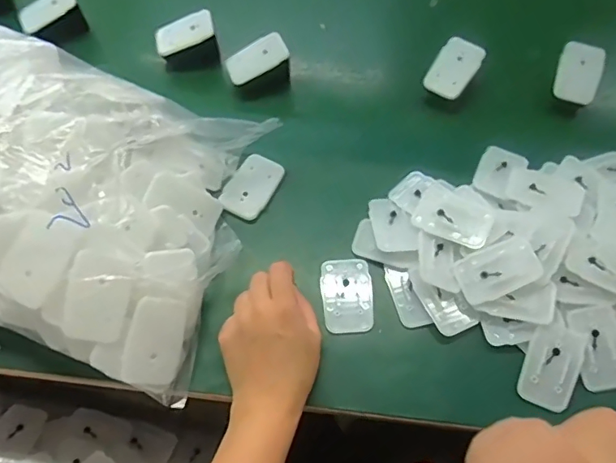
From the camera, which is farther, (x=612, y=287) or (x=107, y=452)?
(x=107, y=452)

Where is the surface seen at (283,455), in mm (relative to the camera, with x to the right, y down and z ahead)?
(-18, 164, 370)

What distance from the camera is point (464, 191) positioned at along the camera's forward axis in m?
0.49

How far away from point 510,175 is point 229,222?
28.4 cm

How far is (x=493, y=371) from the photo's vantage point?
425 mm

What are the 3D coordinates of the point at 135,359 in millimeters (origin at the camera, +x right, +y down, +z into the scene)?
(-137, 102, 408)

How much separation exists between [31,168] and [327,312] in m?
0.27

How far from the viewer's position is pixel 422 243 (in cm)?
46.2

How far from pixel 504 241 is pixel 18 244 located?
1.303ft

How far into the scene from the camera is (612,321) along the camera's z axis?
430mm

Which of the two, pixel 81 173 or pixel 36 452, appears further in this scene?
pixel 36 452

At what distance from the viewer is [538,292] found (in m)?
0.43

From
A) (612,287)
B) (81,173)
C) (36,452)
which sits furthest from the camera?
(36,452)

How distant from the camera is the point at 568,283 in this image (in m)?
0.44

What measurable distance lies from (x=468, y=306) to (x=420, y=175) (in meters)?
0.14

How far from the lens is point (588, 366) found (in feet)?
1.38

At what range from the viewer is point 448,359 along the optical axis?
1.415ft

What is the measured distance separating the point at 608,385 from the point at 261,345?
294 mm

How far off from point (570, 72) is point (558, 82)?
0.01m

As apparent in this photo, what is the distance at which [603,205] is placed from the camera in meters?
0.48

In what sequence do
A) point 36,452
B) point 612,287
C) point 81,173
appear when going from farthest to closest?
point 36,452
point 612,287
point 81,173

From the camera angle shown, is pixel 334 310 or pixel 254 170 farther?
pixel 254 170

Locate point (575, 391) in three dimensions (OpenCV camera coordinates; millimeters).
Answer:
(224, 134, 414)
